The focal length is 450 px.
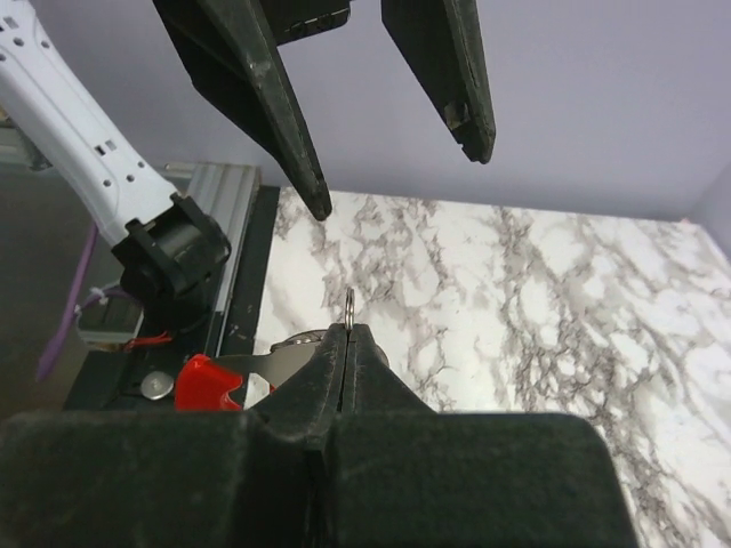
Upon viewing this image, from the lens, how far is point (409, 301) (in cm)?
55.8

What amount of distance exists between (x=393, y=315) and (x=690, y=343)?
0.391 meters

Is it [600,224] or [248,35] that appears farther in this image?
[600,224]

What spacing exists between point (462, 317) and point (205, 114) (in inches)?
17.86

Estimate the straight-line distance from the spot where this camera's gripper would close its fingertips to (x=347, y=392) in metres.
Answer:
0.058

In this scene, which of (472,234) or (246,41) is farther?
(472,234)

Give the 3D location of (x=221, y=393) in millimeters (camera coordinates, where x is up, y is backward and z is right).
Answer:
(-43, -165, -55)

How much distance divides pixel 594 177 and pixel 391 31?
69.0 centimetres

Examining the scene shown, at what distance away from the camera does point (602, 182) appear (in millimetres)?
737

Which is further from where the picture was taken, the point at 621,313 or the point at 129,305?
the point at 621,313

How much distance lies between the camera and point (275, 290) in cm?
54.4

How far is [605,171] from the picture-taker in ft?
2.367

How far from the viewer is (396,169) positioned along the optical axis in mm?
707

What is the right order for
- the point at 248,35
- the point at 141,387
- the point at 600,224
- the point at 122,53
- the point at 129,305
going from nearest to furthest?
the point at 248,35
the point at 141,387
the point at 129,305
the point at 122,53
the point at 600,224

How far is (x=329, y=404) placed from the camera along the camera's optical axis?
8.4 centimetres

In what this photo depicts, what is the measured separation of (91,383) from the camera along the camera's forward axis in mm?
433

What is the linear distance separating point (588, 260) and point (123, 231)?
60.0 cm

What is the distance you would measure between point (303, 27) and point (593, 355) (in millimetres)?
519

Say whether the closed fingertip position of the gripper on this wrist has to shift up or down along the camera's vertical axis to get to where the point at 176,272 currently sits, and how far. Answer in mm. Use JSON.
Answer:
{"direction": "up", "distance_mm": 23}

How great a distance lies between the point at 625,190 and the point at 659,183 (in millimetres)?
55

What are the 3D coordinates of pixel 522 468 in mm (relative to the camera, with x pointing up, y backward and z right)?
(-14, -32, 11)

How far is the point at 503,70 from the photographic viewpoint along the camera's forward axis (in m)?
0.594

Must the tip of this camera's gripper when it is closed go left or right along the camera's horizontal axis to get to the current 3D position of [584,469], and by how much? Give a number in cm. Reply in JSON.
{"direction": "right", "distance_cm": 2.1}

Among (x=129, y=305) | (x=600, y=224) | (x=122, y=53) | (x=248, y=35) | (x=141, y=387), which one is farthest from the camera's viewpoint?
(x=600, y=224)

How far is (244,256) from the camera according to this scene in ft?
1.898

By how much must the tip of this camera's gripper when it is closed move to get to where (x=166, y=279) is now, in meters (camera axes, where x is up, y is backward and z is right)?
(0.017, -0.237, -0.169)

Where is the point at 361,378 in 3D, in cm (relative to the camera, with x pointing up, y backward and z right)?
(-2.2, -9.7, -0.2)
